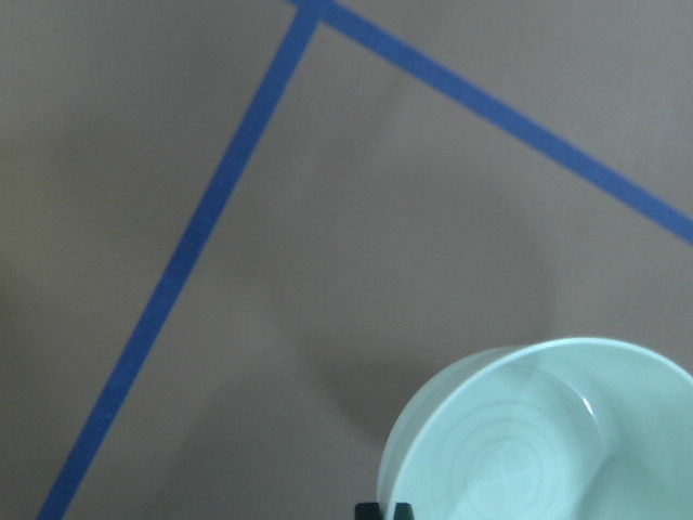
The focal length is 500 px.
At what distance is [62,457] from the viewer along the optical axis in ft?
0.71

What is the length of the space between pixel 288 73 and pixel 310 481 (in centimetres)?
17.9

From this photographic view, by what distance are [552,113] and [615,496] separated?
162 millimetres

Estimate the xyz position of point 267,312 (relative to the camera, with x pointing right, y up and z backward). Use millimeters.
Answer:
(-34, -22, -219)

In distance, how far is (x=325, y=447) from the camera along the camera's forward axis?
227 mm

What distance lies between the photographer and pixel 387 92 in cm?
21.4

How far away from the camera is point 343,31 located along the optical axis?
0.688 feet

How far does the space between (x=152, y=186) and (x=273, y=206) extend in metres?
0.05

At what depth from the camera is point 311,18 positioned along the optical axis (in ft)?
0.68

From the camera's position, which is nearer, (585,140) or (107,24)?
(107,24)

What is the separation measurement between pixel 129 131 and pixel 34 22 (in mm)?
56

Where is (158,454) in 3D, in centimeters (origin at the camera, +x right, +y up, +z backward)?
(-8.2, -8.4, -22.0)

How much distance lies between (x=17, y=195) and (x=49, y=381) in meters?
0.08

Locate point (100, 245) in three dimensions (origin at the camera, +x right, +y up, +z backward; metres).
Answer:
(-0.103, 0.007, -0.209)

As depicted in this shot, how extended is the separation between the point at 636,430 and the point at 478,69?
6.28 inches

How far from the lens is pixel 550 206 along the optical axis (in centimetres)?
22.6

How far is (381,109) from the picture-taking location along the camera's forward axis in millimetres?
214

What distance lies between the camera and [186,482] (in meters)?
0.22

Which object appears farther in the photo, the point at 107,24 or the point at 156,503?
the point at 156,503

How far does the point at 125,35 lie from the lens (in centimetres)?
20.3
